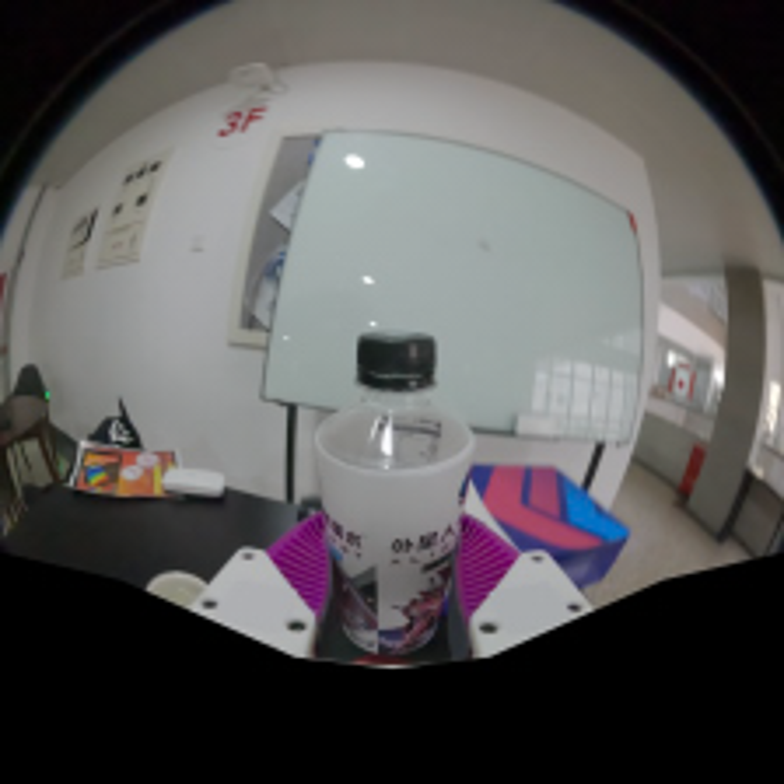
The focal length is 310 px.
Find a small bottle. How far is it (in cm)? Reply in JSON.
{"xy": [393, 467], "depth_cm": 8.9}
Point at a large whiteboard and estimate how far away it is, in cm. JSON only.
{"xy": [526, 281], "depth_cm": 78.7}
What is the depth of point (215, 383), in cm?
123.3
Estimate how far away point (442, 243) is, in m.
0.77
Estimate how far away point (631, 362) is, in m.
0.83
